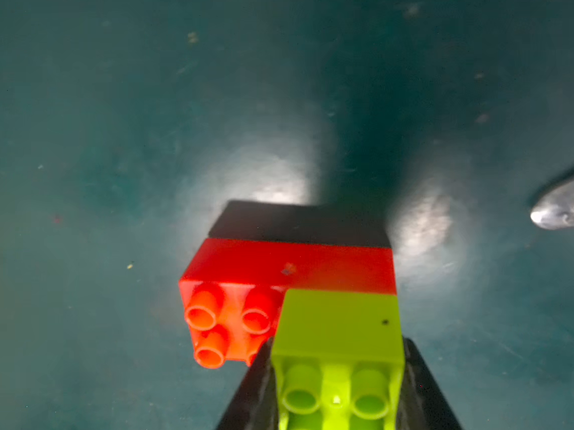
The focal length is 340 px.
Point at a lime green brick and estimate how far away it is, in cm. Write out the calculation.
Location: (339, 351)
Endpoints: (274, 369), (401, 378)
Size in pixels = sqrt((401 - 274)**2 + (378 - 369)**2) = 127 px
Actual size ~ 3.0 cm
Distance = focal length * actual size / size in pixels = 340 * 3.0 / 127 = 8.0 cm
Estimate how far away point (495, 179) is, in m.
0.10
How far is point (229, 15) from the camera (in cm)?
8.4
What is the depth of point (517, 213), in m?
0.10
